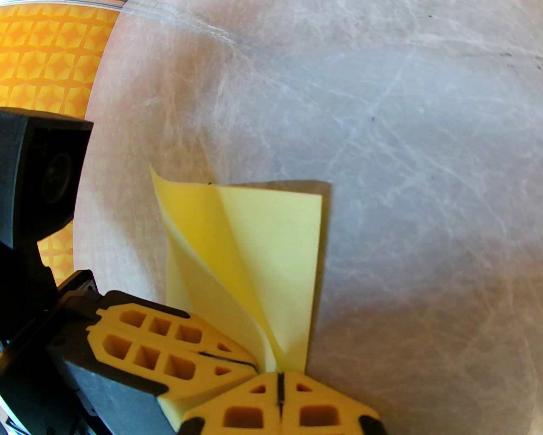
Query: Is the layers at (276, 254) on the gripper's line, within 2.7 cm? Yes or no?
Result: no
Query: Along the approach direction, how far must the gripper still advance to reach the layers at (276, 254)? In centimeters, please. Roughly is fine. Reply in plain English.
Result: Close to 2 cm.
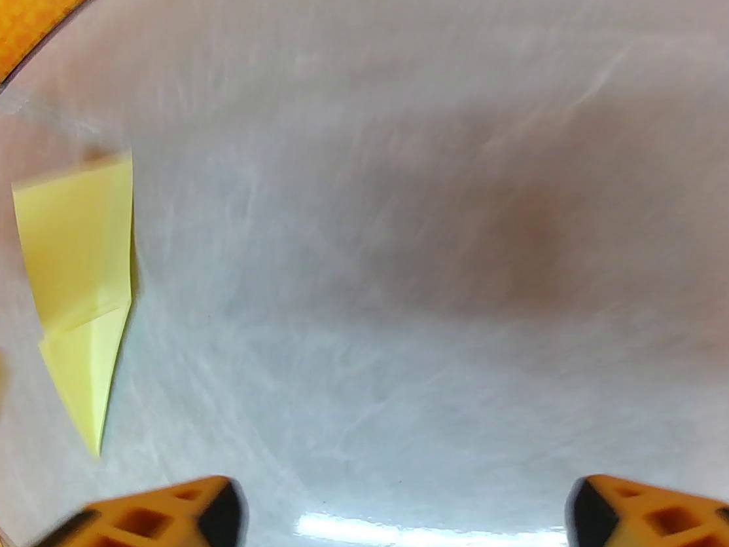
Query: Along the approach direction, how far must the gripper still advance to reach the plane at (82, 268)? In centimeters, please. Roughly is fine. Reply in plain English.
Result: Close to 15 cm.
